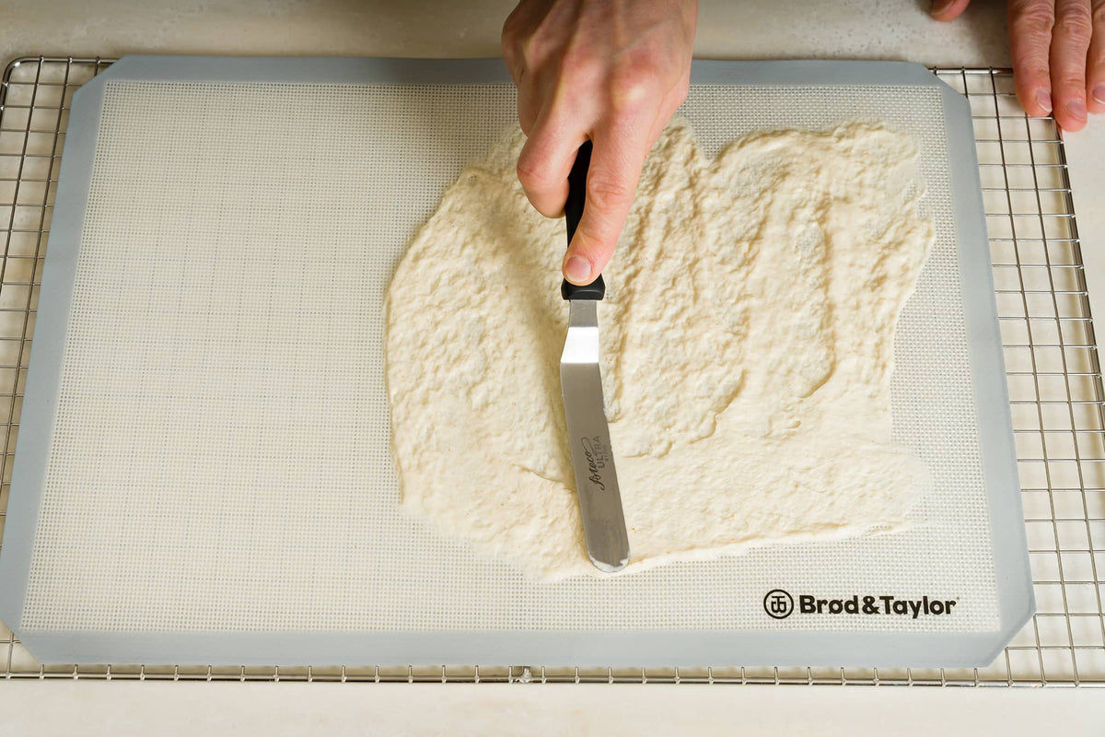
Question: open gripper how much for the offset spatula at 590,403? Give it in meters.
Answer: about 0.016m

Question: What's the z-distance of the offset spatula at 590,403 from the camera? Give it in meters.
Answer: about 0.398m

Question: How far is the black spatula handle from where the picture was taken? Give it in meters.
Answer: about 0.373m

